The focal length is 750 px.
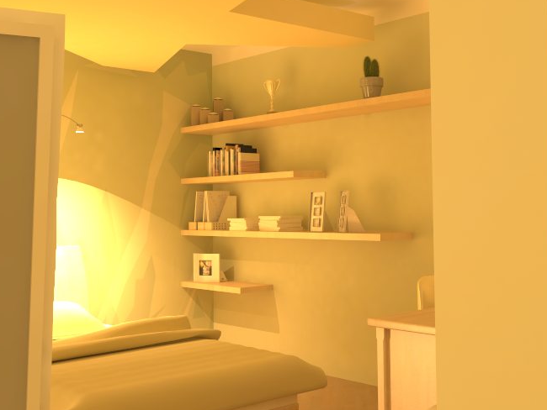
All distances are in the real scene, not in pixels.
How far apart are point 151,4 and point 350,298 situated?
7.48 ft

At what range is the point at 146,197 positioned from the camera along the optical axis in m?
5.70

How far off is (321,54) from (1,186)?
408 cm

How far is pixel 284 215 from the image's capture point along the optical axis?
17.7ft

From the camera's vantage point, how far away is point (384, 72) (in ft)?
15.3

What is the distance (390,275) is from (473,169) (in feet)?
9.52

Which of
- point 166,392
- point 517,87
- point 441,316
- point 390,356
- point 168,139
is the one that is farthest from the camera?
point 168,139

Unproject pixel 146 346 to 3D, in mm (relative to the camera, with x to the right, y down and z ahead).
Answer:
(-656, 737, 3978)

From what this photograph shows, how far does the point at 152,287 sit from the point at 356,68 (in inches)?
89.7

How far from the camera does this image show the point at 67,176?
5.31m

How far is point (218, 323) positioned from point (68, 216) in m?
1.50

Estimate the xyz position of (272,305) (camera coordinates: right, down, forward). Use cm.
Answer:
(-1, 74, 551)

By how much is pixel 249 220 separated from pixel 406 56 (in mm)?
1632

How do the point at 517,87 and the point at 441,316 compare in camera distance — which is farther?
the point at 441,316

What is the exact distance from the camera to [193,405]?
3.14 meters

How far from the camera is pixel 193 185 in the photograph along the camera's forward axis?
5.97 m

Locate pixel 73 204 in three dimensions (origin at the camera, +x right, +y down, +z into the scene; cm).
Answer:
(-139, -1, 533)

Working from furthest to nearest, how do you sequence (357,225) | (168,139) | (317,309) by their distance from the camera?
(168,139) > (317,309) > (357,225)

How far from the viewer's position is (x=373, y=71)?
4454mm

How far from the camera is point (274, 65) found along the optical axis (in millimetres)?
5483

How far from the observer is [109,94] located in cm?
551

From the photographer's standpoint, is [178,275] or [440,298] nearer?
[440,298]

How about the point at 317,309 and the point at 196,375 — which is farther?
the point at 317,309
